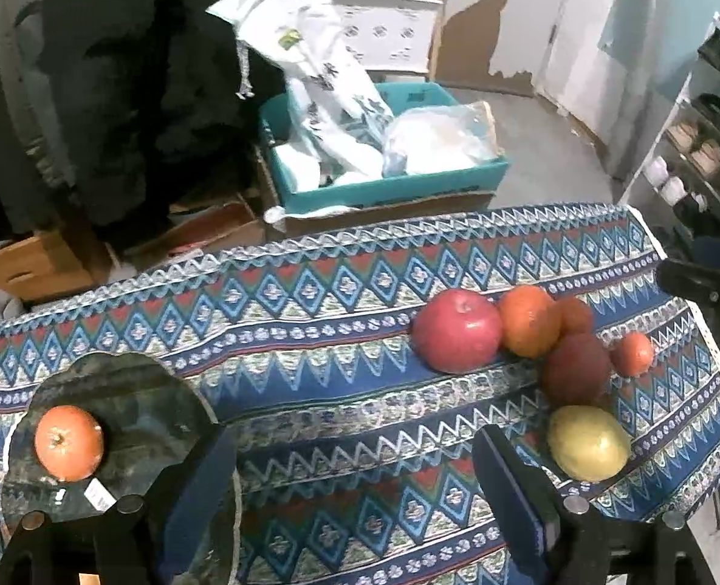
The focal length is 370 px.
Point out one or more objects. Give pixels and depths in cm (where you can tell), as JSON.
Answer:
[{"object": "orange", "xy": [69, 441], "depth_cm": 20.6}, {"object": "dark red apple", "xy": [576, 369], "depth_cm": 27.5}, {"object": "shoe rack", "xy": [719, 120]}, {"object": "lemon", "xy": [587, 443], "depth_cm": 23.1}, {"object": "glass plate", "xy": [153, 405]}, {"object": "patterned tablecloth", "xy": [324, 296], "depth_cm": 33.2}]

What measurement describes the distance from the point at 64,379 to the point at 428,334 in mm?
311

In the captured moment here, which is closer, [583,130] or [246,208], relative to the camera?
[246,208]

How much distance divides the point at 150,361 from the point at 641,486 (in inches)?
17.37

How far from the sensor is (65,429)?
21.0 cm

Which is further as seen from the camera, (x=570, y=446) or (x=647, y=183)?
(x=647, y=183)

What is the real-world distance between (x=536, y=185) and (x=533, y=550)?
126.3 centimetres

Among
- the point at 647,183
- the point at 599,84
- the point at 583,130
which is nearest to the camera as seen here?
the point at 647,183

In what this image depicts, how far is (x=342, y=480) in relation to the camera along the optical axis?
0.797 ft

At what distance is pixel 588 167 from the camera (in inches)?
49.07

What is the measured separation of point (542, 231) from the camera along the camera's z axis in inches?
16.13

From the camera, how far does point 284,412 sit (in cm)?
26.2

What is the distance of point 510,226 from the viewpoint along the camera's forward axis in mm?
401

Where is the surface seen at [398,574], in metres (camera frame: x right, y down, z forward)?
(0.028, 0.195, 0.204)

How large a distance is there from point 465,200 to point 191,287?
41.4 cm

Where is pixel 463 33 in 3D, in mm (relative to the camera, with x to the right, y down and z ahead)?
(444, -1125, 1273)

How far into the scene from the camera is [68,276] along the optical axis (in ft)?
2.138

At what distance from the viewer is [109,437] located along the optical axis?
24.9 cm
